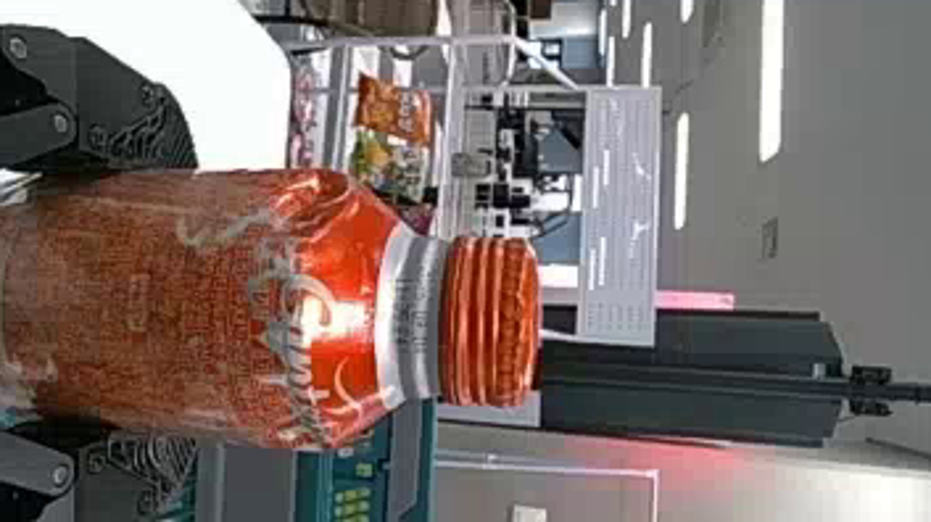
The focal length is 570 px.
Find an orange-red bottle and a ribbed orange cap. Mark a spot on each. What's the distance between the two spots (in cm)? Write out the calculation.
Orange-red bottle: at (127, 341), depth ≈ 12.7 cm
Ribbed orange cap: at (489, 304), depth ≈ 12.9 cm
Offset across the image ≈ 8.1 cm
Depth offset = 12.9 - 12.7 = 0.2 cm
Distance = √(offset across the image² + depth offset²) = √(8.1² + 0.2²) = 8.1 cm
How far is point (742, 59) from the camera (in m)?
4.695
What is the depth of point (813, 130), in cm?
345.3
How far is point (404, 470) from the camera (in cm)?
53.1
